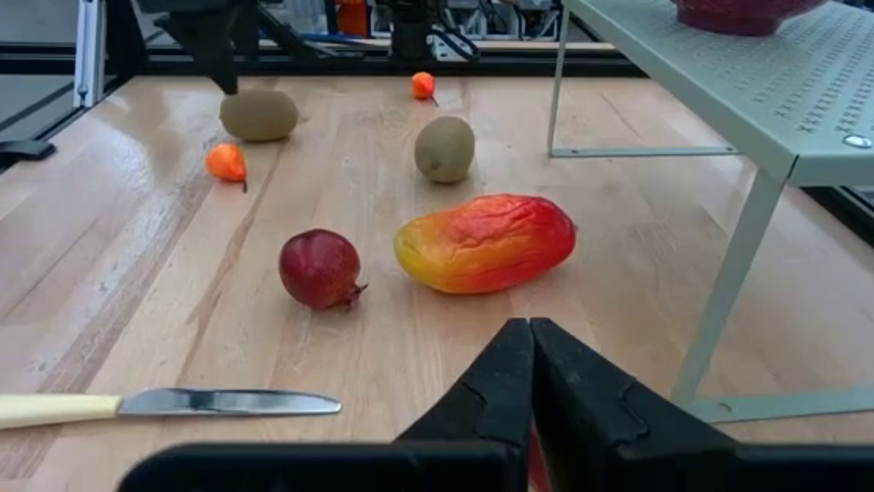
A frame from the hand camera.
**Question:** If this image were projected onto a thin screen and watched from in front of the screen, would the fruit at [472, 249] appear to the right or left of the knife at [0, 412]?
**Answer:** Right

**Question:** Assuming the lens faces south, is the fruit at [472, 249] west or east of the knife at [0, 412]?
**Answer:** West

